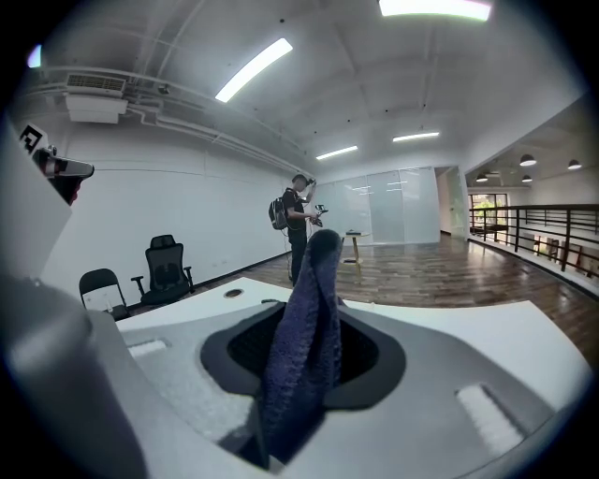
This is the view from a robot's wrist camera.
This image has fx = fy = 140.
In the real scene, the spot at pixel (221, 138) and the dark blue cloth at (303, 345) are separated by 3.0 metres, point to point.
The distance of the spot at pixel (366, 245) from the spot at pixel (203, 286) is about 4.2 metres.
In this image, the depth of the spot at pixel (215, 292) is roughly 0.4 metres.
